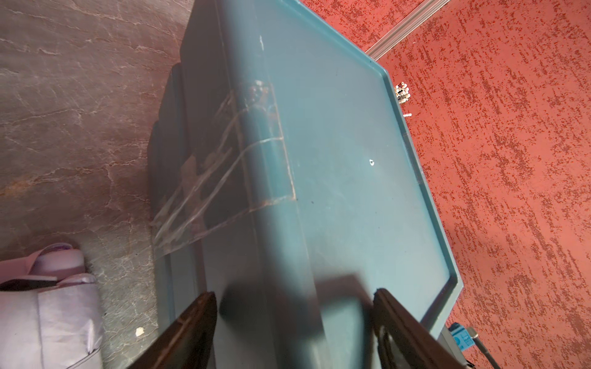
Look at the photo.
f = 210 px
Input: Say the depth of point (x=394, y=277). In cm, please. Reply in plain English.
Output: The range from the camera to point (x=394, y=277) is 12 cm.
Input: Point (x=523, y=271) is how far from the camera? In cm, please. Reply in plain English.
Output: Looking through the camera, point (x=523, y=271) is about 50 cm away.
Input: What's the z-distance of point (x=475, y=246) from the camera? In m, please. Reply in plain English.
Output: Point (x=475, y=246) lies at roughly 0.56 m from the camera.
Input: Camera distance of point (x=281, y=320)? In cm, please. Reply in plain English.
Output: Measured from the camera, point (x=281, y=320) is 7 cm away.
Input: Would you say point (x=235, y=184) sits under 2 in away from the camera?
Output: no
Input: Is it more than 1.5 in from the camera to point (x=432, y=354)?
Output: yes
